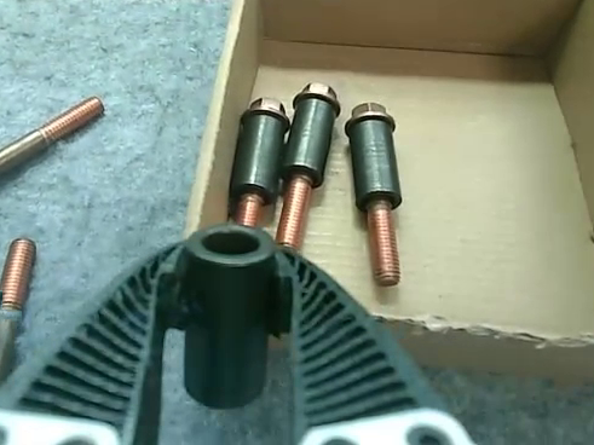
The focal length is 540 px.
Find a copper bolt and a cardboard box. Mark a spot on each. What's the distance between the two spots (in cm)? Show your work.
Copper bolt: pixel (17, 270), depth ≈ 20.2 cm
Cardboard box: pixel (499, 69), depth ≈ 26.2 cm
Gap in the image plane ≈ 22.0 cm
Depth gap = 26.2 - 20.2 = 6.0 cm
Distance = √(gap in the image plane² + depth gap²) = √(22.0² + 6.0²) = 22.8 cm
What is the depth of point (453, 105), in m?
0.250
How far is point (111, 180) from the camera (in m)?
0.231
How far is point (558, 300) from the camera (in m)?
0.199
